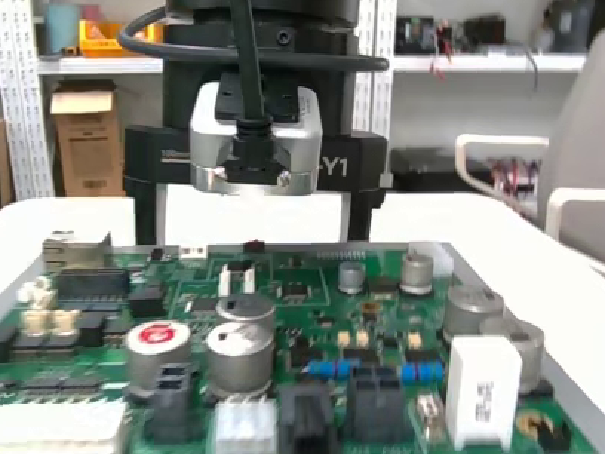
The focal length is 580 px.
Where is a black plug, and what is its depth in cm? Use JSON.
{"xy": [309, 433], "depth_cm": 13.2}
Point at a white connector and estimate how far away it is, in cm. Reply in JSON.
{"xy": [20, 436], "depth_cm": 13.5}
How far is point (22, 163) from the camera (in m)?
2.212
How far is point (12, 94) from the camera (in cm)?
215.5
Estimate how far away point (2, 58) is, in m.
2.123
